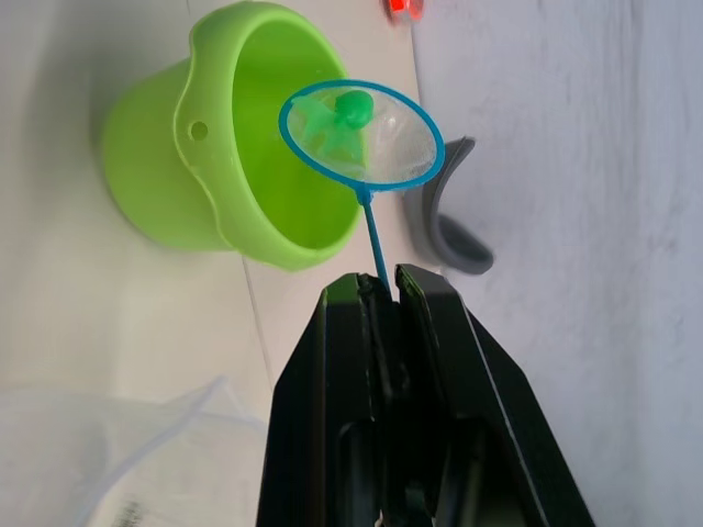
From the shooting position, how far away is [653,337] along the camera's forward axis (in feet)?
2.026

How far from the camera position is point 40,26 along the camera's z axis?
0.205 m

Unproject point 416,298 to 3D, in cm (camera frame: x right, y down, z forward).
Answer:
(1.1, 0.7, 7.3)

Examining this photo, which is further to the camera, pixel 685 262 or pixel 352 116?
pixel 685 262

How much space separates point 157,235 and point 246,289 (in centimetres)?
9.1

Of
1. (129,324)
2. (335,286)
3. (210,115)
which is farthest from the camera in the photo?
(129,324)

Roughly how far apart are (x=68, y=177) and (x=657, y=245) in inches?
26.41

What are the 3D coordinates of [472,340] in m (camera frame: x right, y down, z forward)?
(0.018, 0.012, 0.064)

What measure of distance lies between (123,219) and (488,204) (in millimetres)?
551

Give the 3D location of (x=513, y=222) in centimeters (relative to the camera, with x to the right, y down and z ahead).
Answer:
(24.7, -5.5, 65.7)

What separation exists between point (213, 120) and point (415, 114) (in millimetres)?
95

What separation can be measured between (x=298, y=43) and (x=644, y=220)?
56.7 cm

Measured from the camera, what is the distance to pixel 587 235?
2.030 feet

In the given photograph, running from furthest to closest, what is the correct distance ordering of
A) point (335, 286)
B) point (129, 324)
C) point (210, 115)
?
1. point (129, 324)
2. point (210, 115)
3. point (335, 286)

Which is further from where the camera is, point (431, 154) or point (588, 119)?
point (588, 119)

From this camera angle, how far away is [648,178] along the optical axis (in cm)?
56.6

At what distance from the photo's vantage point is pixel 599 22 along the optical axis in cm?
54.0

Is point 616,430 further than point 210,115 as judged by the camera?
Yes

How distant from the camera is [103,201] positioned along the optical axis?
0.735 feet

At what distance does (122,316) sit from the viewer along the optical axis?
22.9 cm

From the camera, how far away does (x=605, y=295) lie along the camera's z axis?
631 mm

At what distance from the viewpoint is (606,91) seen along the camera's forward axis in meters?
0.558
